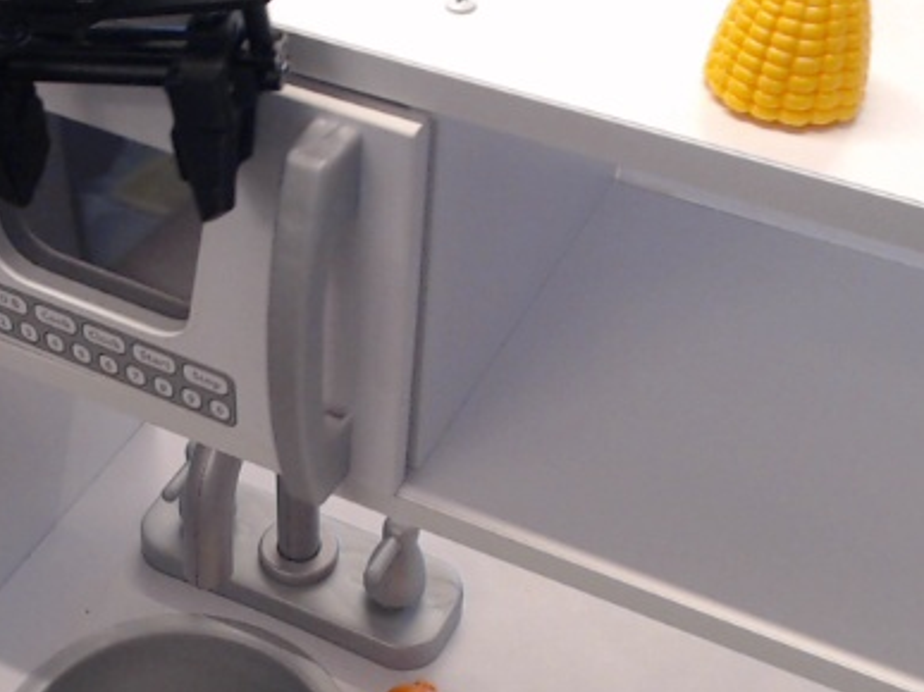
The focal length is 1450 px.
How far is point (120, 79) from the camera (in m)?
0.36
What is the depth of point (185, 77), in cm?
34.1
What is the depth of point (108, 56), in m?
0.35
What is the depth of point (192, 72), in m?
0.34
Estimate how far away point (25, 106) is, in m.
0.39
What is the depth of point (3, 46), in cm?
36.0
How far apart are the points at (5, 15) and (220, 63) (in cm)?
5.1
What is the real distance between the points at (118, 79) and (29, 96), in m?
0.04
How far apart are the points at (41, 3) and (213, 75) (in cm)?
4.2
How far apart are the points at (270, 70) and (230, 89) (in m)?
0.01
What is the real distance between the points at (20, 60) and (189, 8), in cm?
5.3
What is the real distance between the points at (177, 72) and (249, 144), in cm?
4.6
